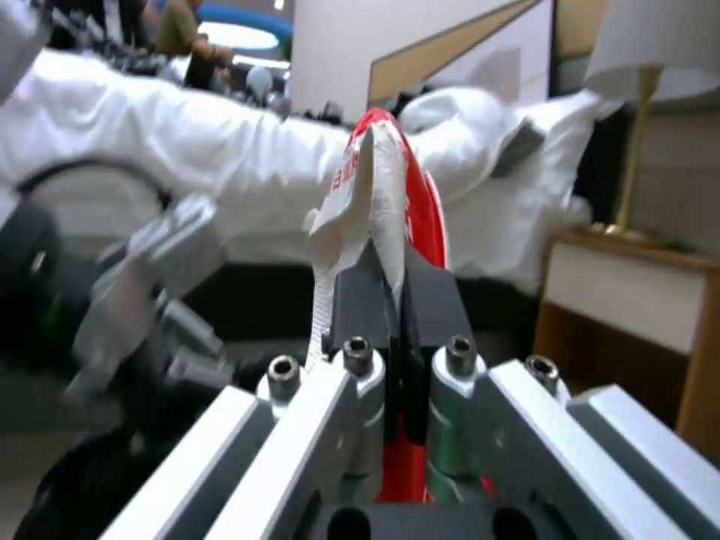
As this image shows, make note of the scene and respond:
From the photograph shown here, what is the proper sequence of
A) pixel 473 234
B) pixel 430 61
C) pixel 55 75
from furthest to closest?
pixel 430 61, pixel 473 234, pixel 55 75

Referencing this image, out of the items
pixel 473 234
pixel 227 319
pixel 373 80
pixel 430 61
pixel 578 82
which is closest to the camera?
pixel 227 319

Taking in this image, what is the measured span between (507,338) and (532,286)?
5.87 inches

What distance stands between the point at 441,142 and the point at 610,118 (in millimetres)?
680

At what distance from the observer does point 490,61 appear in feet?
5.198

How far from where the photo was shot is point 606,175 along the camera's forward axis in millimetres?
1189

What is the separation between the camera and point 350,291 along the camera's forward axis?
12.1 cm

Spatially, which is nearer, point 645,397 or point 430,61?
point 645,397

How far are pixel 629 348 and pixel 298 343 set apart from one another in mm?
1019

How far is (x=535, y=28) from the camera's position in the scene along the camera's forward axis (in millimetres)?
1384

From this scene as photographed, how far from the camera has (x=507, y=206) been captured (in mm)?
1015

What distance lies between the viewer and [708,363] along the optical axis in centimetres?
81.5

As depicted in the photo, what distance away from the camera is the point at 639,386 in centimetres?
108.1

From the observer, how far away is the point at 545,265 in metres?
1.087

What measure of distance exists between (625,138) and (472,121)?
0.576 metres

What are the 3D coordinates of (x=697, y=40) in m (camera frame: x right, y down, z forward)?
(0.811, -0.411, 0.863)

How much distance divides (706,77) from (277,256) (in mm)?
1125

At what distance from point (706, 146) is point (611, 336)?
18.43 inches

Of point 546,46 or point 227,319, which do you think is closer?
point 227,319

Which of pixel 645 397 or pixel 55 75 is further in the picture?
pixel 645 397

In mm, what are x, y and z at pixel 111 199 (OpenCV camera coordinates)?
(-391, -83, 575)

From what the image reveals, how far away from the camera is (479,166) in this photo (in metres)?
0.910

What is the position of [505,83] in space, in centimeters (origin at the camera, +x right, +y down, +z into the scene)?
(60.9, -57.7, 150.5)
